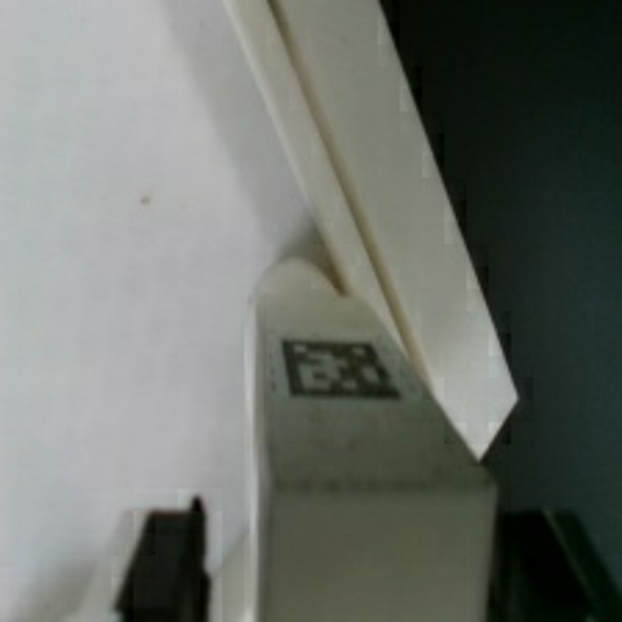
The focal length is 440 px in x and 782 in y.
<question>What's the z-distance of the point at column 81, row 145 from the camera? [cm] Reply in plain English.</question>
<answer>The point at column 81, row 145 appears at a camera distance of 12.1 centimeters.</answer>
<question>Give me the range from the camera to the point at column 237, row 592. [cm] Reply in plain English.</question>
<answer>The camera sees the point at column 237, row 592 at a depth of 13.6 centimeters.</answer>
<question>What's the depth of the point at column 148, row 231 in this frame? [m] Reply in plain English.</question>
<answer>From the lens, the point at column 148, row 231 is about 0.127 meters away.</answer>
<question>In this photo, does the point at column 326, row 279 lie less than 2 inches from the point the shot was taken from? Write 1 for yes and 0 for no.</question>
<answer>0</answer>
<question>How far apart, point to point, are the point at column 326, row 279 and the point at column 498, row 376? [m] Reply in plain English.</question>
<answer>The straight-line distance between the point at column 326, row 279 and the point at column 498, row 376 is 0.052 meters.</answer>
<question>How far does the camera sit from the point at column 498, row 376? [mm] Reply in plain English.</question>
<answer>From the viewpoint of this photo, the point at column 498, row 376 is 126 millimeters away.</answer>
